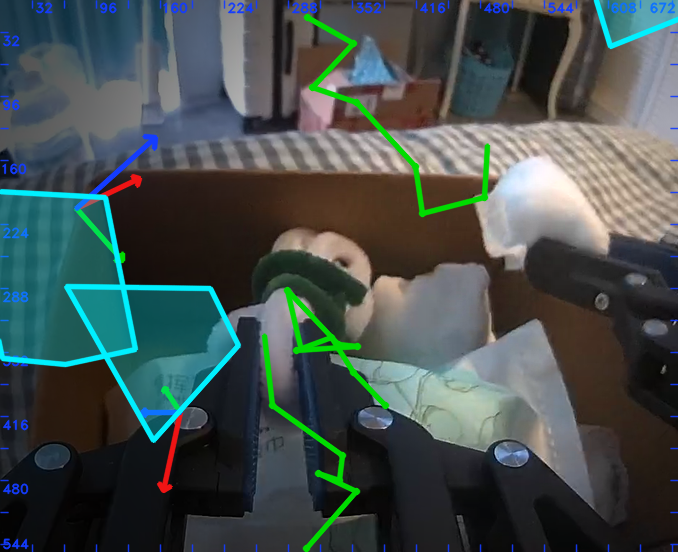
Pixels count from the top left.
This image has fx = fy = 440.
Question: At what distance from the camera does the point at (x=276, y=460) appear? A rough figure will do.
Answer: Approx. 10 cm

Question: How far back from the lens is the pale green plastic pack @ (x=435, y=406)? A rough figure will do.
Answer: Approx. 11 cm

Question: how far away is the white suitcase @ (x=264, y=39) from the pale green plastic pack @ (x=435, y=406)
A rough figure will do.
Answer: Approx. 151 cm

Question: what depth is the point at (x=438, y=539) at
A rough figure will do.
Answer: Approx. 5 cm

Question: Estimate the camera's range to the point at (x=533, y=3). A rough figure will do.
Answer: Approx. 151 cm

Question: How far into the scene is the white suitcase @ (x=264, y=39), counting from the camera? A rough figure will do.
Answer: Approx. 134 cm

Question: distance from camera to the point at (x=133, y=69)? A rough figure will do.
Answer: Approx. 158 cm

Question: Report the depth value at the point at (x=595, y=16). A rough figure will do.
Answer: Approx. 162 cm

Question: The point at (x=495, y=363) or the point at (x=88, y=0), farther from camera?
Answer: The point at (x=88, y=0)

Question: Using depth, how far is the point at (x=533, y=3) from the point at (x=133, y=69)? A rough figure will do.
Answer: Approx. 176 cm

